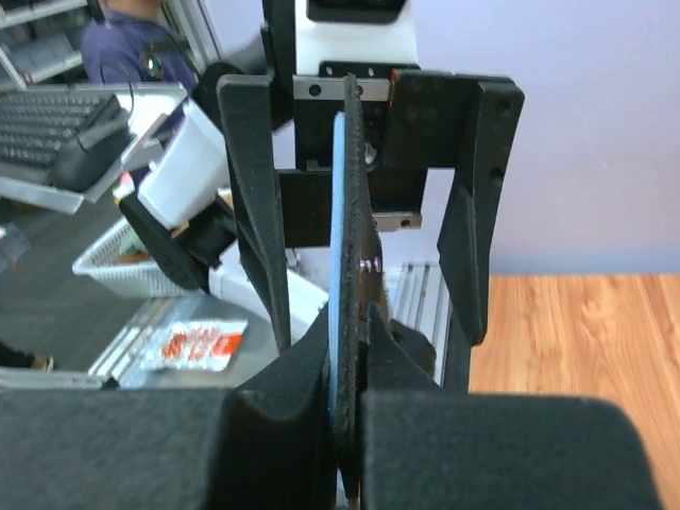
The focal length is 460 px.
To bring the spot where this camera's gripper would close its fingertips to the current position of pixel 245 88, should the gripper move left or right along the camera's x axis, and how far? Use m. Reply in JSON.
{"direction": "left", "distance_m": 0.043}

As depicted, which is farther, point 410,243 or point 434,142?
point 410,243

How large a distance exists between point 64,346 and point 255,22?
7.144 feet

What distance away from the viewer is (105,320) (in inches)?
93.44

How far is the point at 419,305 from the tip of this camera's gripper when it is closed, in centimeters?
59.1

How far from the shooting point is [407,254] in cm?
79.9

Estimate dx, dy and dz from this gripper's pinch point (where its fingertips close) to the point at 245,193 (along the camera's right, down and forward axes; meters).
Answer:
(-0.045, -0.045, 0.049)

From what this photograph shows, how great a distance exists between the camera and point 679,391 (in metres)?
0.499

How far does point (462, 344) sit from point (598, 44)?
0.424 m

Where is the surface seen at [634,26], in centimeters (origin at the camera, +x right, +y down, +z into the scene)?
(34.3, -26.6, 50.1)

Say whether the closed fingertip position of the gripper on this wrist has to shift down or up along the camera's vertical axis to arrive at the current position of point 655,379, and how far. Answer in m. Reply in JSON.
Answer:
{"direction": "down", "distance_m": 0.131}

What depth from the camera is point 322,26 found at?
0.209m

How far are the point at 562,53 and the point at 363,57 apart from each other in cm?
44.7

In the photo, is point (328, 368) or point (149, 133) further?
point (149, 133)

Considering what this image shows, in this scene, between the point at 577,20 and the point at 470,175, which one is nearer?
the point at 470,175

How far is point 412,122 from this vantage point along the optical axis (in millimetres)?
220

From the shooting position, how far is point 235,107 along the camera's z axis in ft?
0.629

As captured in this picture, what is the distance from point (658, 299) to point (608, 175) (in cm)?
18.8

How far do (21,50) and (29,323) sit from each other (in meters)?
2.261

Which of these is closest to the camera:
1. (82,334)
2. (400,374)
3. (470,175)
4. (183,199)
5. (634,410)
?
(400,374)

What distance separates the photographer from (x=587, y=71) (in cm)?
54.3

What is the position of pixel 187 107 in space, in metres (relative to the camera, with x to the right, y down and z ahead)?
(-0.118, -0.115, 0.366)

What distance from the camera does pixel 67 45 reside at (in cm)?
375.4

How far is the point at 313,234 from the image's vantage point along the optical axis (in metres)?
0.244

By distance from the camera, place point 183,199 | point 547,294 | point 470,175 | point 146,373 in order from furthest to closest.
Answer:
point 146,373
point 547,294
point 183,199
point 470,175

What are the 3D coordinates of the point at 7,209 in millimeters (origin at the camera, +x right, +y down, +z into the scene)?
(-2802, -384, 4055)

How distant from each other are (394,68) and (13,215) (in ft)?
15.087
